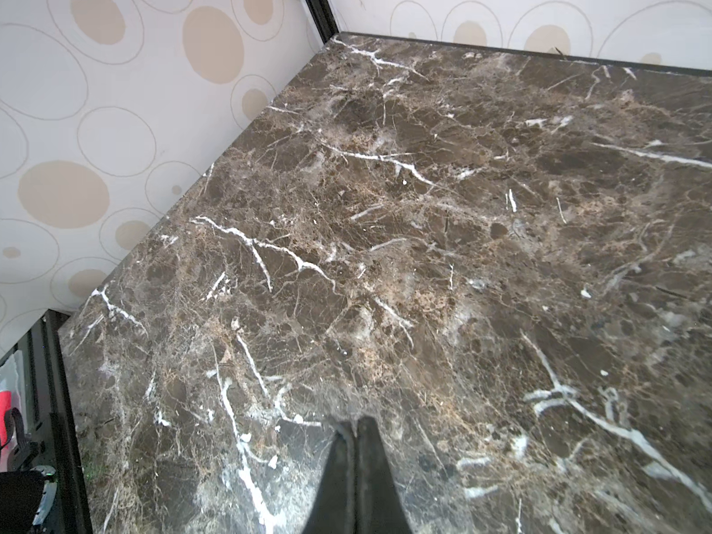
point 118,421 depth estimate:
0.363 m
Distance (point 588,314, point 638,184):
0.124 m
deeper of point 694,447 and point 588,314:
point 588,314
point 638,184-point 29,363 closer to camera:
point 638,184
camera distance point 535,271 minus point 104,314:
-0.206 m
